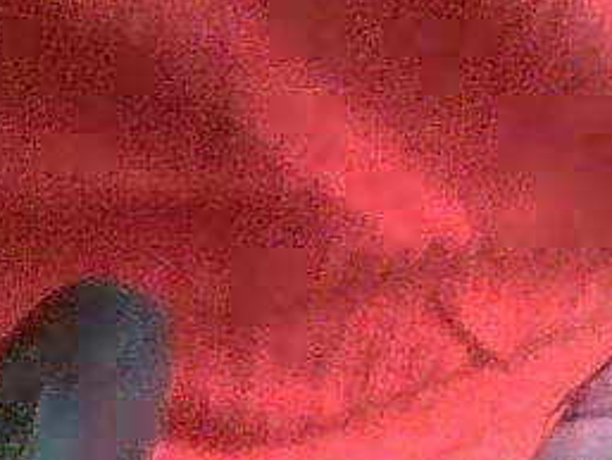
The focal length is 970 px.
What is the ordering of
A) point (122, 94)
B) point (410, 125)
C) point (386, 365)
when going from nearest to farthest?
point (122, 94) → point (410, 125) → point (386, 365)

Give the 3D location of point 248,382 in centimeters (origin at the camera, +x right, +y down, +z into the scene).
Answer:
(-0.9, 2.4, 14.9)

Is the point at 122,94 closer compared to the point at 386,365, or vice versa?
the point at 122,94

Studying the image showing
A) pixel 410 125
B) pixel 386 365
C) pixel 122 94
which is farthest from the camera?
pixel 386 365

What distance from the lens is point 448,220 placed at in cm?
14.1

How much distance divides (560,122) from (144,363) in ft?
0.23

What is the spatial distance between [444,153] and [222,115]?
36 millimetres

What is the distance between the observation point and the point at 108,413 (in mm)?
84

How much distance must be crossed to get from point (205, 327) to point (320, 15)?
0.167 ft

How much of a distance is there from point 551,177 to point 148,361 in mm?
72

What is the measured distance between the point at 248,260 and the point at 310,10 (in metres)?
0.04

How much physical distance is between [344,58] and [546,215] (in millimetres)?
56

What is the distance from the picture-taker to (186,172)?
0.11 metres

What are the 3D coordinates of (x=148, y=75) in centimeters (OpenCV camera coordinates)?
(-1.6, -1.6, 10.2)

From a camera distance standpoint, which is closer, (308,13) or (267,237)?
(308,13)

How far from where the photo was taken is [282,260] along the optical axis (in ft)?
0.43

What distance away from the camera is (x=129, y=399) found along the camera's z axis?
0.09 m

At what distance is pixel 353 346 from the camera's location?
15.4cm

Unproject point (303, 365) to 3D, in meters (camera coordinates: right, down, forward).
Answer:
(0.000, 0.022, 0.152)

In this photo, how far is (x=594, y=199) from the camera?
6.10 inches

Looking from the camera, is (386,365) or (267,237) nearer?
(267,237)

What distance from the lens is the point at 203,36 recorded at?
0.331 ft

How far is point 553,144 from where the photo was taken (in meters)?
0.14
